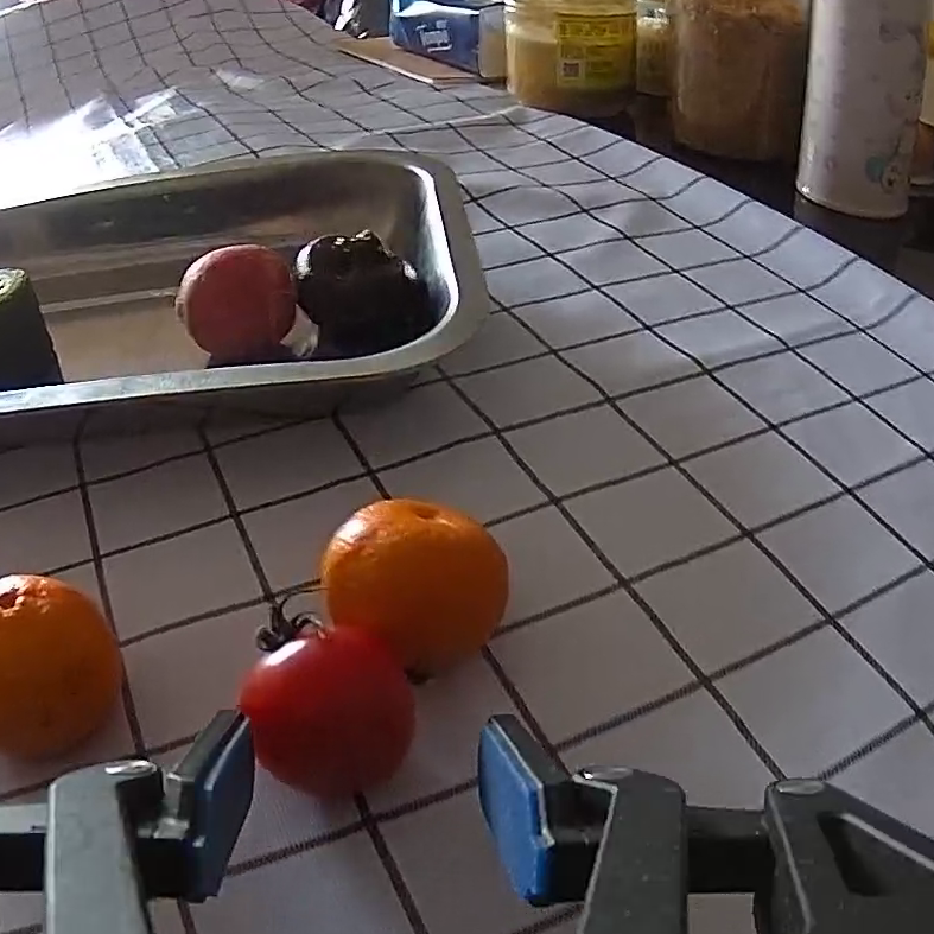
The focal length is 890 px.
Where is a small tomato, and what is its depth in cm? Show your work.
Position in the image: (330, 711)
Endpoints: (296, 639), (365, 792)
Apparent size = √((365 - 296)² + (792 - 639)²) = 168 px
Physical size ≈ 3.2 cm
Depth = focal length × physical size / apparent size = 890 × 3.2 / 168 = 17.0 cm
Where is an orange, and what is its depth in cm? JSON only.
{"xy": [415, 583], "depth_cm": 17.9}
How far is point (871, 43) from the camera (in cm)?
32.5
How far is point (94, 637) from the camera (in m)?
0.180
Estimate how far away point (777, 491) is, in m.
0.232
